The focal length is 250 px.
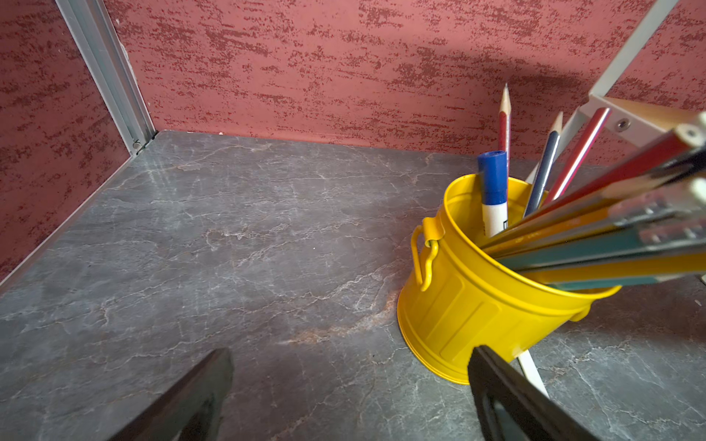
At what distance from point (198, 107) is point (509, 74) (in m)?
0.50

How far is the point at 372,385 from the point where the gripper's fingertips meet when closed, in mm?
103

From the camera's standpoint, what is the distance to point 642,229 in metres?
0.07

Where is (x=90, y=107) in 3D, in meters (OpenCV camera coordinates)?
(-0.342, -0.137, 0.325)

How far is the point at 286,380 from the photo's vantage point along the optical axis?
6.81 inches

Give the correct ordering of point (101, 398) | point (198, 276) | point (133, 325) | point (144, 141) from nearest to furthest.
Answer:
point (101, 398) → point (133, 325) → point (198, 276) → point (144, 141)

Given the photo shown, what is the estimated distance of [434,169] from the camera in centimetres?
39.5

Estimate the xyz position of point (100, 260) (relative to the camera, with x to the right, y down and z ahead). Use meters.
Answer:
(-0.219, 0.035, 0.218)

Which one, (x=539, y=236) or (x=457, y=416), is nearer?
(x=539, y=236)

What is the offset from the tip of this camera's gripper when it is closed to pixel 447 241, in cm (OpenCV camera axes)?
(5.5, -3.8, 4.5)

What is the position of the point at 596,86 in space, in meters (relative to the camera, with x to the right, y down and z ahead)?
(0.170, -0.085, 0.170)

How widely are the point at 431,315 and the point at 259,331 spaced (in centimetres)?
13.0

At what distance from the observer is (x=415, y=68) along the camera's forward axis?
381mm

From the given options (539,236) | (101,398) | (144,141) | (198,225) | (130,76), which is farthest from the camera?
(144,141)

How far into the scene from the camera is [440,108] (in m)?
0.42

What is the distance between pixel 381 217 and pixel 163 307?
22.4 cm

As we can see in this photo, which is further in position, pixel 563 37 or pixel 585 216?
pixel 563 37

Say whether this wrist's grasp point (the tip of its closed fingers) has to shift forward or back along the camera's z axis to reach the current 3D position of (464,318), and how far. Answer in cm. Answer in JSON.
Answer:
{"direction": "forward", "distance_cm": 5.0}

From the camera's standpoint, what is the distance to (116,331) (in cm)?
18.0

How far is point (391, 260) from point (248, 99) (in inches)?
12.94

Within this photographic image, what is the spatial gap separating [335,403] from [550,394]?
6.45 inches

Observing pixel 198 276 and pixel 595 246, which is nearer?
pixel 595 246

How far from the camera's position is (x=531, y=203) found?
165 mm

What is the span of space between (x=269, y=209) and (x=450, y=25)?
343 mm

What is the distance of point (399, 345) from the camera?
199 millimetres

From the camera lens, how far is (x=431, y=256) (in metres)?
0.15

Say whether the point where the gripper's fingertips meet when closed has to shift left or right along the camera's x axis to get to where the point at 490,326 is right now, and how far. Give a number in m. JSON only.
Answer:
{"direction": "right", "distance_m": 0.078}
